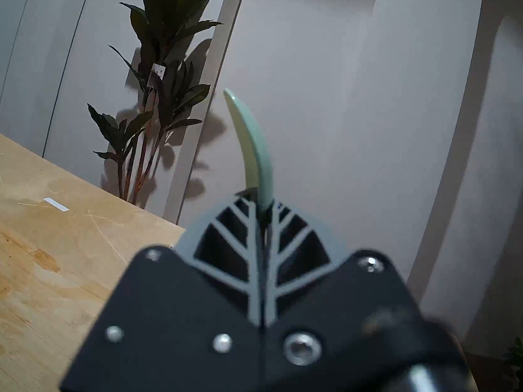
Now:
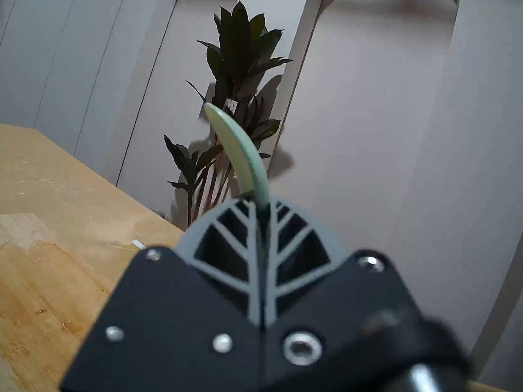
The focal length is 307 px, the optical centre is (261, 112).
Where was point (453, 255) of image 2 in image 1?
[376, 206]
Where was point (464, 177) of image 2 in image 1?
[384, 133]
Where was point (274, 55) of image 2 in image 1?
[202, 18]
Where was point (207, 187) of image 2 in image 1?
[137, 156]
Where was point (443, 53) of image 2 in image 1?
[366, 19]
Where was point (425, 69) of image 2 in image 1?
[350, 34]
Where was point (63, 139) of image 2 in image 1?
out of view
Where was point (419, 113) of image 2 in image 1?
[344, 75]
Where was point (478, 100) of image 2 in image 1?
[397, 62]
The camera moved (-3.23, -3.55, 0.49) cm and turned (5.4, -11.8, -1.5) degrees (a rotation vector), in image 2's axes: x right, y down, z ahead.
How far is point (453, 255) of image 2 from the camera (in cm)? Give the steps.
In image 1: (376, 206)
Lens distortion: too large to triangulate
Estimated depth ≈ 120.4 cm
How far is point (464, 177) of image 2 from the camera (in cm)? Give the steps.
In image 1: (384, 133)
Lens distortion: too large to triangulate
Estimated depth ≈ 123.9 cm
